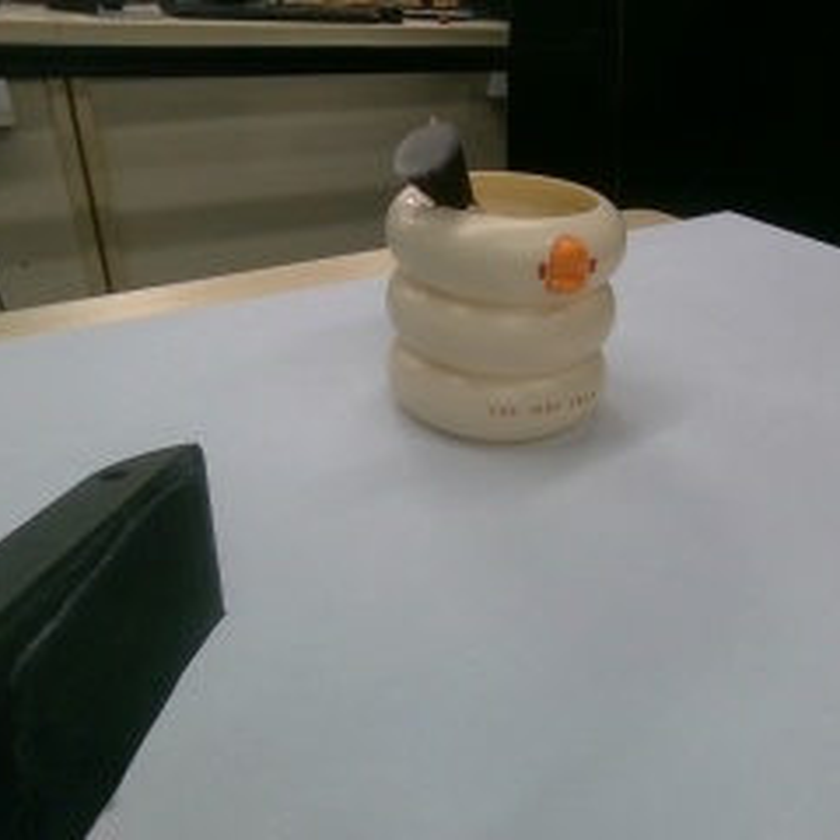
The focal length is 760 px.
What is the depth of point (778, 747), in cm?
20.9
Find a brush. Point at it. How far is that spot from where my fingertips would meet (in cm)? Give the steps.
Where the fingertips would meet: pixel (566, 471), depth ~ 11.4 cm
Brush: pixel (432, 166), depth ~ 28.2 cm
Ahead = object depth - fingertip depth = 28.2 - 11.4 = 16.8 cm
Right of the fingertips ~ -3.5 cm
Down from the fingertips ~ -10.2 cm
Straight-line distance = sqrt(ahead**2 + right**2 + down**2) = sqrt(16.8**2 + (-3.5)**2 + (-10.2)**2) = 20.0 cm
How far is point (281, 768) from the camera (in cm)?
19.4
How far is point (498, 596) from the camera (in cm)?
25.3
